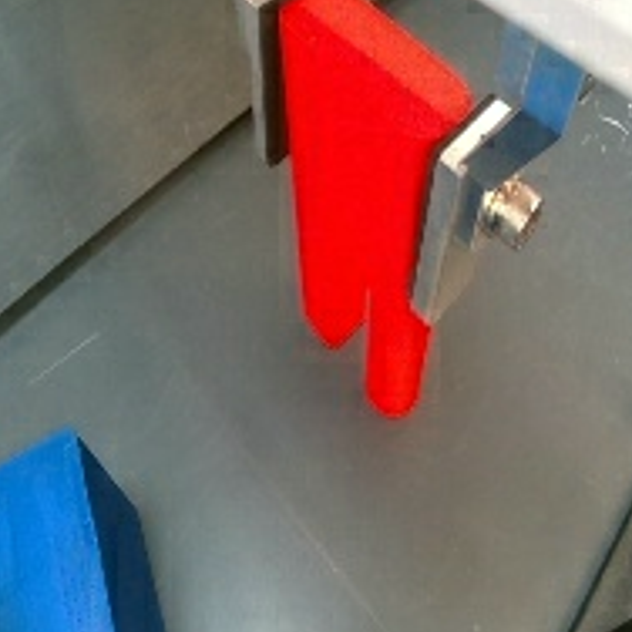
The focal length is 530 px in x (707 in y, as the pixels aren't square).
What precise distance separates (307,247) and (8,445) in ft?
0.416

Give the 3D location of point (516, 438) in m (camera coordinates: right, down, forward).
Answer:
(0.071, 0.033, 0.187)

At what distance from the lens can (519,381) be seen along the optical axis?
7.72 inches

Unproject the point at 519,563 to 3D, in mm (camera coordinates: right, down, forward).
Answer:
(66, 60, 169)

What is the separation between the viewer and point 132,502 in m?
0.185

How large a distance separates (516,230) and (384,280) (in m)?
0.048

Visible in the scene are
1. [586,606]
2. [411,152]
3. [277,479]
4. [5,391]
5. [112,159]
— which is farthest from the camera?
[112,159]

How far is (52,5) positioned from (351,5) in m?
0.148

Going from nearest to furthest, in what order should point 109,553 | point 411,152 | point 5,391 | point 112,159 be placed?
point 411,152, point 109,553, point 5,391, point 112,159

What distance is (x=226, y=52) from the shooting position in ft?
0.822

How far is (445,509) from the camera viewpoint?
17.7cm

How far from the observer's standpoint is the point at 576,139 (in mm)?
248

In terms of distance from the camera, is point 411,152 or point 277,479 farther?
point 277,479

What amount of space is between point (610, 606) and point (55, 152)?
23.6 cm

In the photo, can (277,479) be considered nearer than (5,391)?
Yes

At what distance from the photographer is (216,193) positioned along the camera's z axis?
0.804 feet

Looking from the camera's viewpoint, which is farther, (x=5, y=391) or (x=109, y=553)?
(x=5, y=391)

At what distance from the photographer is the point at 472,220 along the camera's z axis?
0.108 metres

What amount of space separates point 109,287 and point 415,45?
0.512 ft

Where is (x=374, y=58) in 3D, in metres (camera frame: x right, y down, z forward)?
(0.013, -0.044, 0.120)

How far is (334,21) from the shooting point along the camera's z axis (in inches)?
4.99

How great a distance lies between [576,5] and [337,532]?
14.1 cm

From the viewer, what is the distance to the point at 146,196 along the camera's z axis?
0.246 meters
